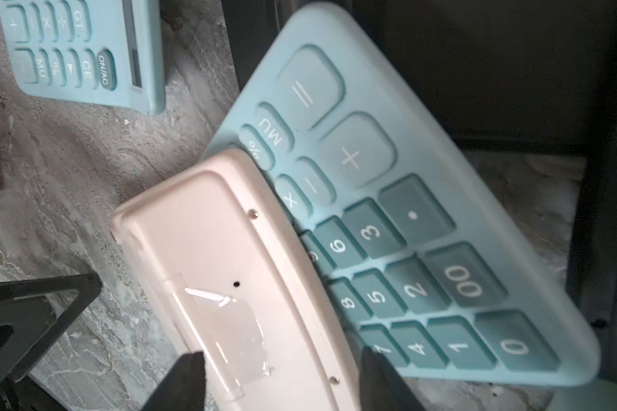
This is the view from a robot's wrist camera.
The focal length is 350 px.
depth from camera for the face-up teal calculator located at (444, 291)
A rough figure will do. 0.10 meters from the camera.
